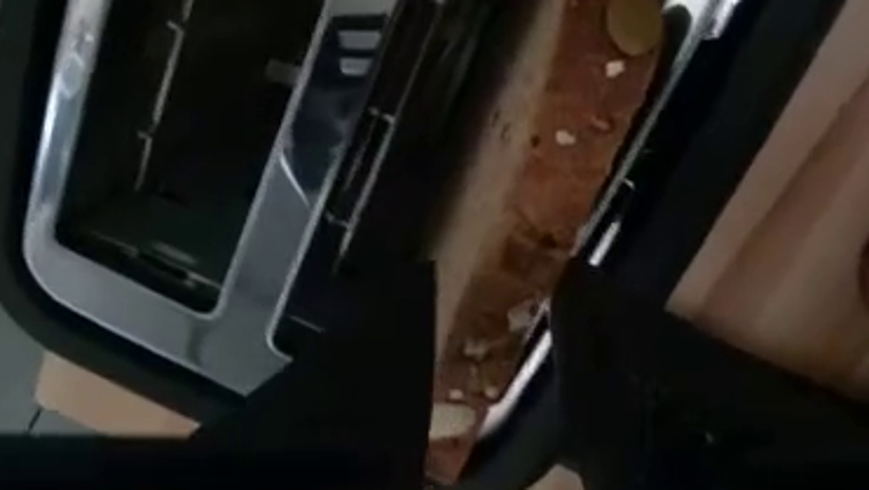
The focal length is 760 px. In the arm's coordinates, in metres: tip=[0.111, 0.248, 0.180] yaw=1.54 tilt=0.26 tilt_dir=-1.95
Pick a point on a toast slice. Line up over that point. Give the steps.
Toast slice: pixel (563, 134)
Where the gripper would land: (508, 296)
Gap right in the picture ≈ 0.007 m
Gap up in the picture ≈ 0.024 m
Picture right, in the arm's axes = (cos(yaw), sin(yaw)) = (cos(1.54), sin(1.54)) = (0.031, 1.000)
Picture up, in the arm's axes = (-sin(yaw), cos(yaw)) = (-1.000, 0.031)
Move = gap right · picture right + gap up · picture up = 0.007 · (0.031, 1.000) + 0.024 · (-1.000, 0.031) = (-0.024, 0.008) m
Goal = tip + move = (0.111, 0.248) + (-0.024, 0.008) = (0.087, 0.256) m
Distance to move = √((-0.024)² + 0.008²) = 0.025 m
Lined up to begin with (within 0.02 m)? 0.025 ≥ 0.02, so no
